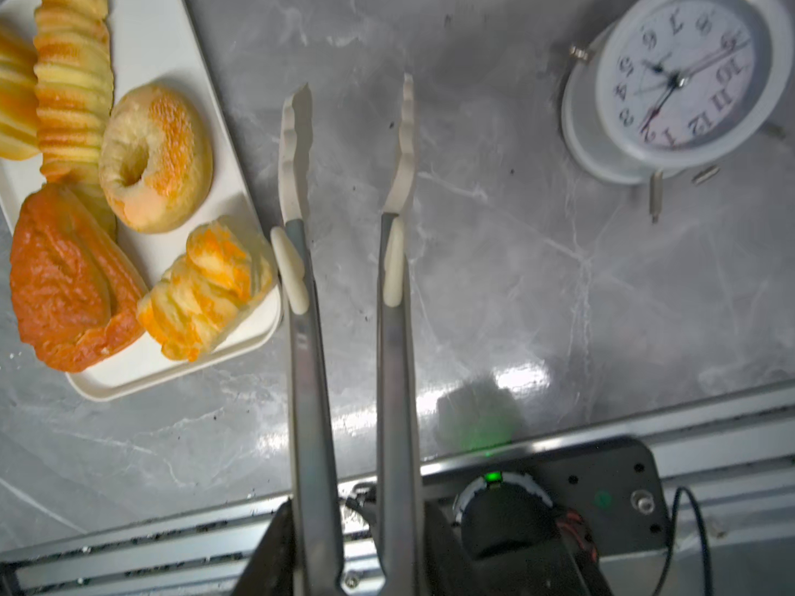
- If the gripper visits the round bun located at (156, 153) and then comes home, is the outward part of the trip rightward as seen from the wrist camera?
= no
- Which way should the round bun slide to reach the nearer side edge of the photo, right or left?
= left
